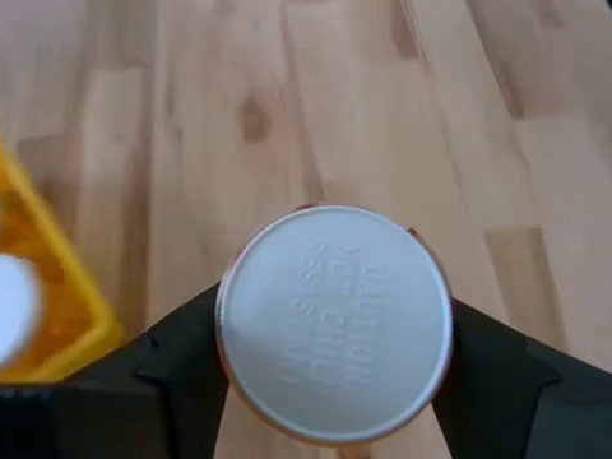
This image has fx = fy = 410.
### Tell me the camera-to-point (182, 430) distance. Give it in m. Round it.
0.07 m

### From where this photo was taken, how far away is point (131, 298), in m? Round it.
0.21 m

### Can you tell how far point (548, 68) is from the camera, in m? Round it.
0.26 m

